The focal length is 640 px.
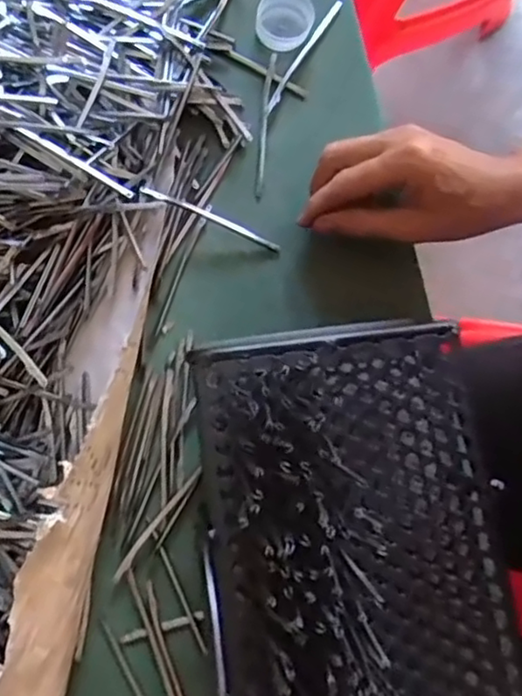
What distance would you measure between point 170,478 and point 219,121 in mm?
242

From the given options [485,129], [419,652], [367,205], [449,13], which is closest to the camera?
[419,652]

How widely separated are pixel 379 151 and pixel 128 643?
0.342 metres

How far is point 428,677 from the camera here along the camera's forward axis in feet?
1.187

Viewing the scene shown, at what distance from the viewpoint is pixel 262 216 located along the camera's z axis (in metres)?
0.444

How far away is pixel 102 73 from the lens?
0.372 metres

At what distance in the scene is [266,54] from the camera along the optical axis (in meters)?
0.442

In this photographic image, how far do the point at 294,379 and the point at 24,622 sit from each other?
7.98 inches

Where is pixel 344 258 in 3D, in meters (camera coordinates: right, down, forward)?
(0.055, -0.065, 0.451)

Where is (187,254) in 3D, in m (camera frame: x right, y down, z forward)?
(-0.052, -0.067, 0.436)

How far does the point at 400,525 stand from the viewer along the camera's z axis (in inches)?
14.24

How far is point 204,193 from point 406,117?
35.49 inches

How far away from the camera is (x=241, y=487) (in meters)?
0.353

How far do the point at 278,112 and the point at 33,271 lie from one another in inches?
8.16

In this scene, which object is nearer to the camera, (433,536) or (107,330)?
(433,536)

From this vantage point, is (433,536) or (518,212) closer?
(433,536)

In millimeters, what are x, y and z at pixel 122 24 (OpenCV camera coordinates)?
(-97, -231, 414)

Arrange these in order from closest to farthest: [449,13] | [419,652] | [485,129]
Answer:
[419,652] → [449,13] → [485,129]

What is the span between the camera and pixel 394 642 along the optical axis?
1.192 feet

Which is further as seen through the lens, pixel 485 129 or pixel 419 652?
pixel 485 129

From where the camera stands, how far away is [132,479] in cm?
42.7

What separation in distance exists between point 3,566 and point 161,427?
122 mm

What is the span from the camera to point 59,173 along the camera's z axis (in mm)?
362
